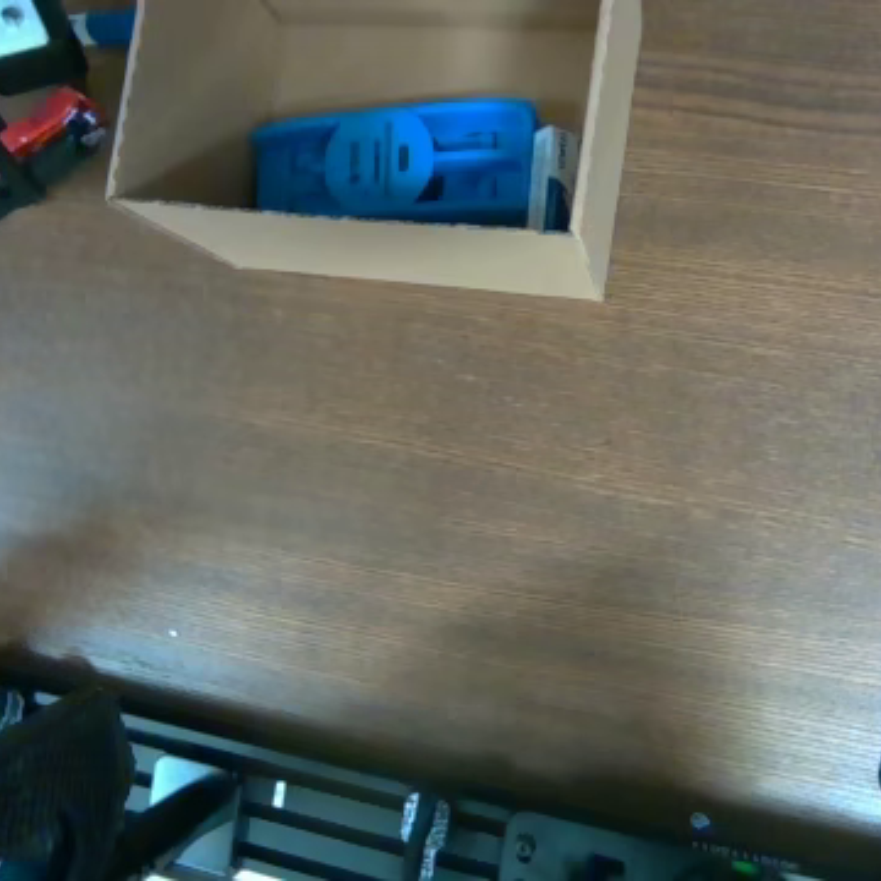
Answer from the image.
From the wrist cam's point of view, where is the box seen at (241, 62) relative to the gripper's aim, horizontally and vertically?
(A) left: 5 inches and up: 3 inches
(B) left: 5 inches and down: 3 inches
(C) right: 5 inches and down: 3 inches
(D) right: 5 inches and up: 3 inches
(A)
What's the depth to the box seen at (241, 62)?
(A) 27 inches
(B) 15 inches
(B)
